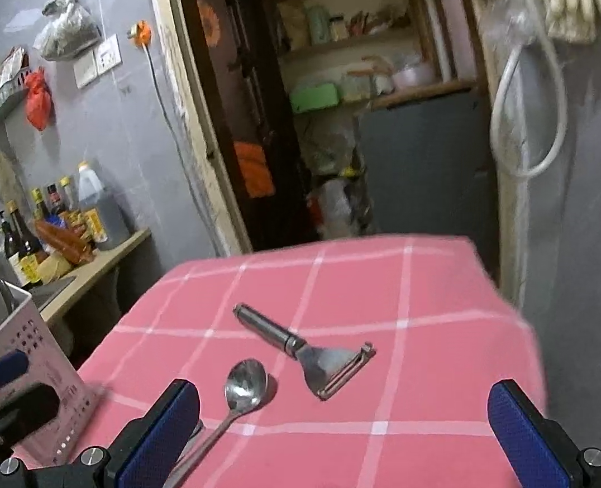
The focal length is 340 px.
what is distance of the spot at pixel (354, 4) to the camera 165.9 centimetres.
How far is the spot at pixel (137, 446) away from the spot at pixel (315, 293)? 28.5 centimetres.
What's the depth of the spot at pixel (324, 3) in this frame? 168.7 centimetres.
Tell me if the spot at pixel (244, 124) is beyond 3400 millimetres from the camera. No.
